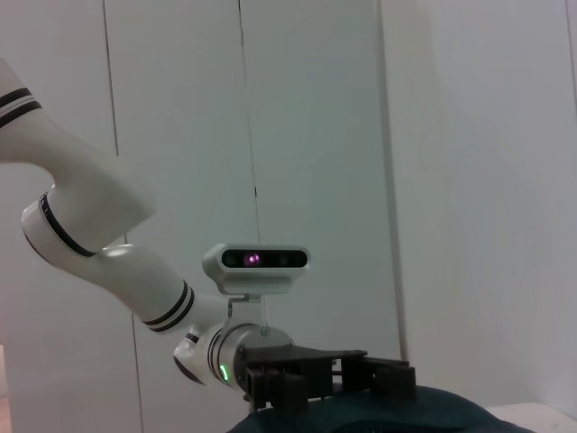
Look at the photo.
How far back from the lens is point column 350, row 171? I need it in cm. About 136.2cm
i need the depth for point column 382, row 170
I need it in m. About 1.360m
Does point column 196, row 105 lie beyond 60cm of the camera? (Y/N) Y
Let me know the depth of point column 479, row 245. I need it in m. About 0.903m
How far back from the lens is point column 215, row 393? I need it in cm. About 132.9cm
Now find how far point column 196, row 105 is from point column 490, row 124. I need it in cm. About 78.2cm
